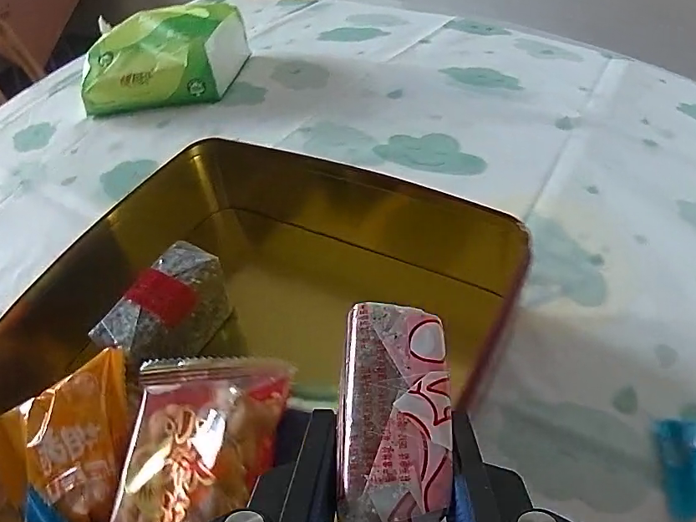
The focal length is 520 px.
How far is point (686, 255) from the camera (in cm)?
24.8
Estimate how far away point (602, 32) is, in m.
0.951
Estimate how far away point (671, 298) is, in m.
0.229
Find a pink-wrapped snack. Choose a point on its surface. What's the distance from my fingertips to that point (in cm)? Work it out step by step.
Where the fingertips would meet: pixel (390, 434), depth ≈ 12.9 cm
Pink-wrapped snack: pixel (395, 470), depth ≈ 9.5 cm
Ahead = object depth - fingertip depth = 9.5 - 12.9 = -3.4 cm
Right of the fingertips ≈ 0.1 cm
Down from the fingertips ≈ -0.2 cm
Straight-line distance = sqrt(ahead^2 + right^2 + down^2) = sqrt((-3.4)^2 + 0.1^2 + (-0.2)^2) = 3.4 cm
